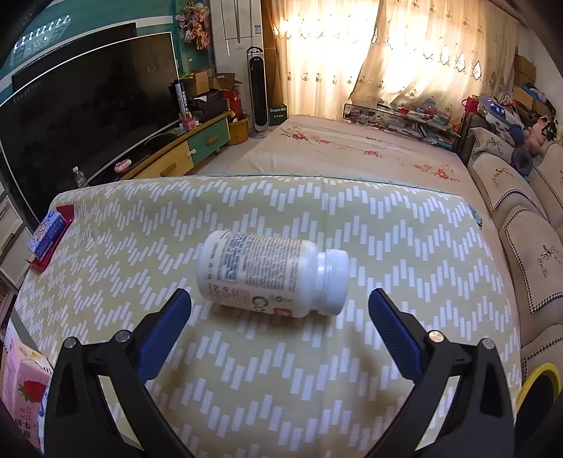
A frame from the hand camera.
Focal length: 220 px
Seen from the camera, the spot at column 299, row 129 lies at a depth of 5.7 feet.
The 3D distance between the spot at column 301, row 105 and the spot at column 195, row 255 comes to 8.4 feet.
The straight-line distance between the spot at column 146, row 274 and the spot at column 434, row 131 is 7.8 feet.
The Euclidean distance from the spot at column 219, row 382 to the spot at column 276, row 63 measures 8.7 feet.
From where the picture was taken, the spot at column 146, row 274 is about 0.5 feet away.
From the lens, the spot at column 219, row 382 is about 0.3 feet away.
